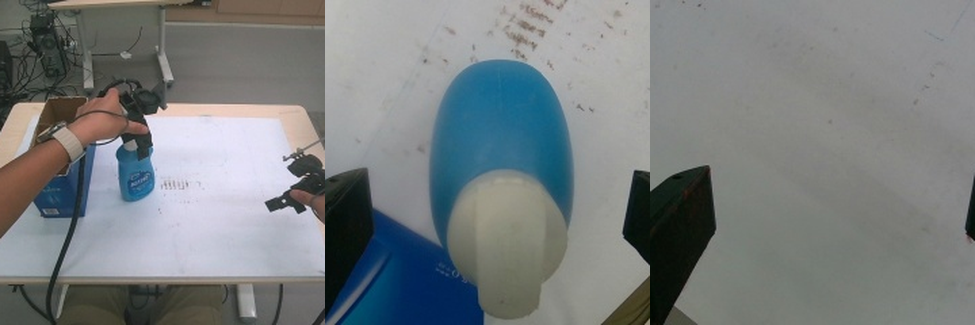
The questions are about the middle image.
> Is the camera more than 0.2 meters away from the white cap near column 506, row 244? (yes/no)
No.
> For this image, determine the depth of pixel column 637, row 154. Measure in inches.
Roughly 10.7 inches.
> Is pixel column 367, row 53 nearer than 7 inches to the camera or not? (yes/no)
No.
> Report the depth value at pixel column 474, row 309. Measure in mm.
Roughly 240 millimeters.
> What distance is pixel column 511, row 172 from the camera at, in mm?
Roughly 85 millimeters.
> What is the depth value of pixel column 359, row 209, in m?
Roughly 0.087 meters.
